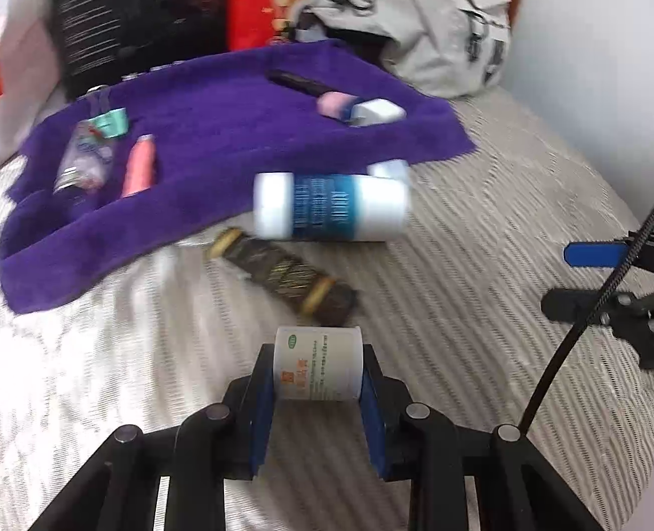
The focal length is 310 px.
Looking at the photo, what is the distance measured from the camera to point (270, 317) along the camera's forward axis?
0.14 m

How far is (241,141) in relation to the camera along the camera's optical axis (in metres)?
0.21

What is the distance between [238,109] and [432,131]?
0.547ft

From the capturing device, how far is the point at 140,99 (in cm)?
23.3

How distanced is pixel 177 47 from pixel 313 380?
384 millimetres

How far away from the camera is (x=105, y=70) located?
0.775 feet

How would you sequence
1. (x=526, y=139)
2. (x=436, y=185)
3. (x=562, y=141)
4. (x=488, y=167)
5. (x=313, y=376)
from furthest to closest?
(x=562, y=141) > (x=526, y=139) > (x=488, y=167) > (x=436, y=185) > (x=313, y=376)

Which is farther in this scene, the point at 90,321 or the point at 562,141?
the point at 562,141

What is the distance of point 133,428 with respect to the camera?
62 millimetres

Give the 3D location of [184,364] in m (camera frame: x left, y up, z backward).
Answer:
(0.064, -0.044, -0.123)

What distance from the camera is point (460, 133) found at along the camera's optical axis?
9.33 inches

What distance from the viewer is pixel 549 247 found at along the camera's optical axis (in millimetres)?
196

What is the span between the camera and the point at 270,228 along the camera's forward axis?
14.8 centimetres

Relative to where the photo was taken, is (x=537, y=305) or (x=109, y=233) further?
(x=537, y=305)

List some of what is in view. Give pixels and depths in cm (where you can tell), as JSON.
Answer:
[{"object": "small white jar", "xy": [318, 363], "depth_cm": 9.8}, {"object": "striped bedspread", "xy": [470, 278], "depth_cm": 16.8}, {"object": "purple towel", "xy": [220, 126], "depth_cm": 22.2}, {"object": "plain white wall", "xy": [586, 28]}]

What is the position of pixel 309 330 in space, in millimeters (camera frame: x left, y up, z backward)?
(6, -23, -106)

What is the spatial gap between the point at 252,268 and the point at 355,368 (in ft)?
0.24

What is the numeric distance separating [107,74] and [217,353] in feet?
1.18
